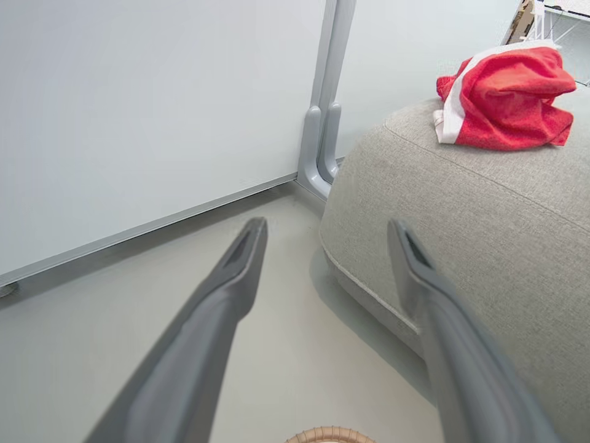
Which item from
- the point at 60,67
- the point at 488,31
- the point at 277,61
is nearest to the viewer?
the point at 60,67

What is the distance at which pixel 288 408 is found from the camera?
0.413 metres

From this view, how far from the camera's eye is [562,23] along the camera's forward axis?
2560 mm

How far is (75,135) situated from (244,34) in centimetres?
27.8

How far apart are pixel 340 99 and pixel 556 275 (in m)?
0.569

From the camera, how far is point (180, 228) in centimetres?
64.3

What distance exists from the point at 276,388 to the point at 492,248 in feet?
1.114

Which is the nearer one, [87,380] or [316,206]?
[87,380]

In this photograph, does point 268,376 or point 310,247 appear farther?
point 310,247

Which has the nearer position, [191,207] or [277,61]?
[277,61]

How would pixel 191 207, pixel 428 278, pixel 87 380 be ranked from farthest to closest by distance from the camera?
pixel 191 207 → pixel 87 380 → pixel 428 278

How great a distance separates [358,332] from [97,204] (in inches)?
18.20

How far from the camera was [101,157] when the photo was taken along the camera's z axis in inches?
16.80

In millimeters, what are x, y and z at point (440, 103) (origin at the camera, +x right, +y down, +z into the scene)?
(206, -166, 397)

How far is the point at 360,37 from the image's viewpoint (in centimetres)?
61.5

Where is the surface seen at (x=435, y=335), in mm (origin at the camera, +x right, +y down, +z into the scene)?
(34, 27, 69)

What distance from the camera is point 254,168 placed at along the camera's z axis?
0.632 meters

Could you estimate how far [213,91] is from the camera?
0.478 metres

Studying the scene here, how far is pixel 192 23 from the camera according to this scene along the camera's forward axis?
0.399 m

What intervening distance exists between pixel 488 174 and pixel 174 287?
0.503 m

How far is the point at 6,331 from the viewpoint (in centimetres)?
43.9

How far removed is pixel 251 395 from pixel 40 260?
1.190 ft

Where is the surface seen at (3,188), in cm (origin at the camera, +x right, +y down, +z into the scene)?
(-35.4, -4.0, 37.0)
